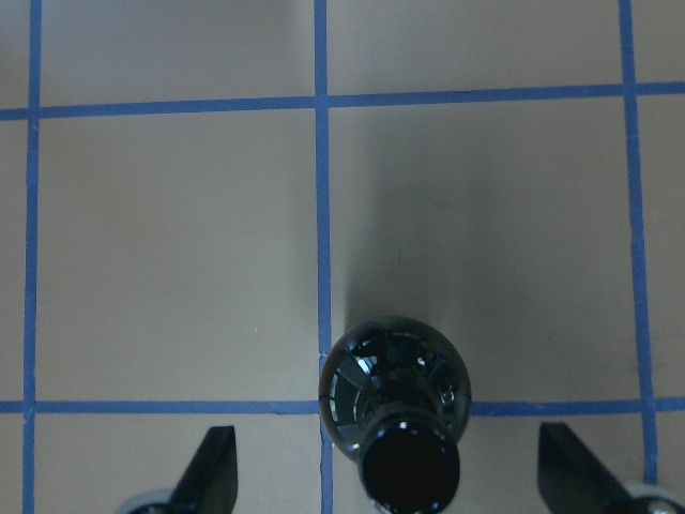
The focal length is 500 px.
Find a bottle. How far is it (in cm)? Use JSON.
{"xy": [393, 386], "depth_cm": 18.2}
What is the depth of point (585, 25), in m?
0.387
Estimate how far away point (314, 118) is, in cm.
39.4
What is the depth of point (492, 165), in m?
0.385
